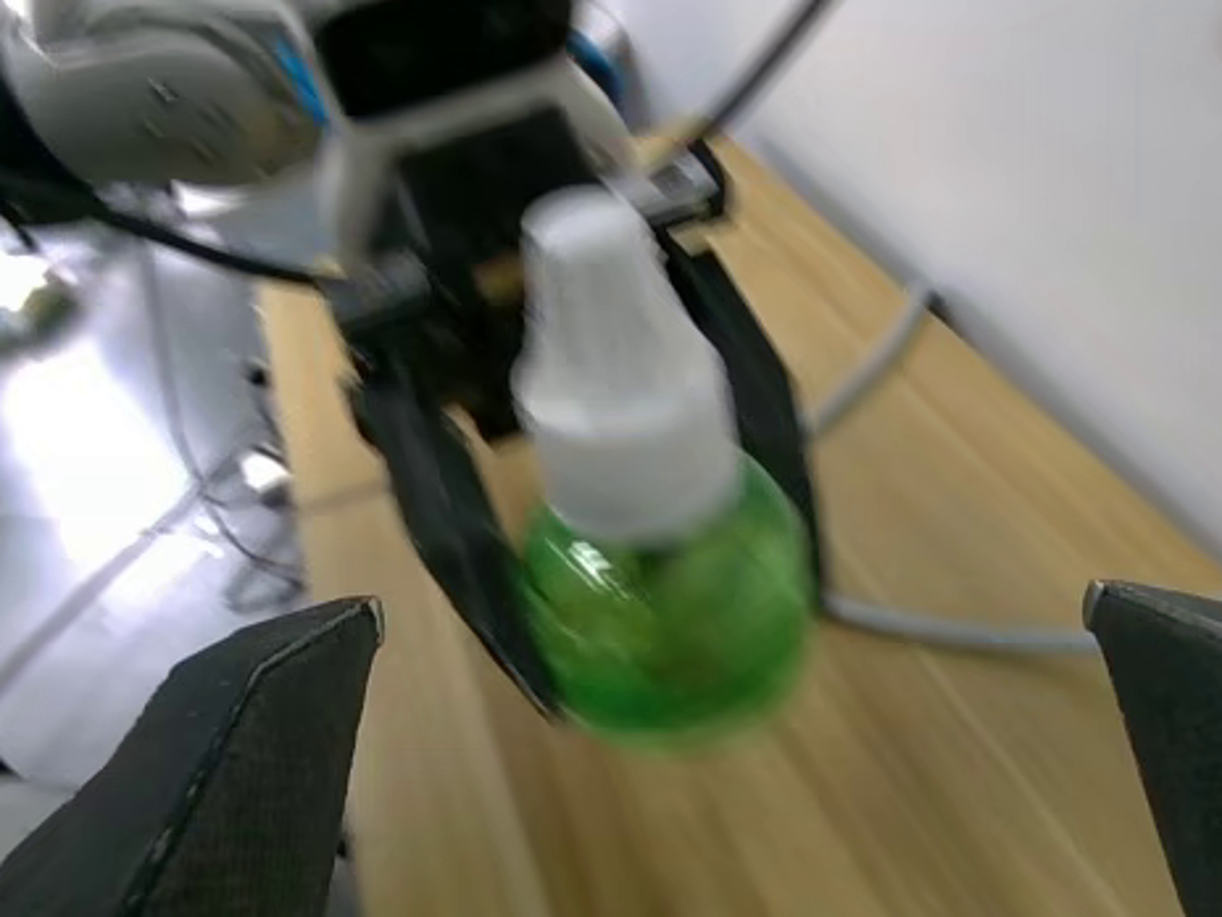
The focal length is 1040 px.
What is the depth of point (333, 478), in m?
0.442
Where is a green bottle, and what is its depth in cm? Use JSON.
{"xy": [664, 562], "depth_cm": 14.7}
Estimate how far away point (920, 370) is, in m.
0.409
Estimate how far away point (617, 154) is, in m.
0.200
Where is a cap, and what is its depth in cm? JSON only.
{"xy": [625, 399], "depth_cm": 13.0}
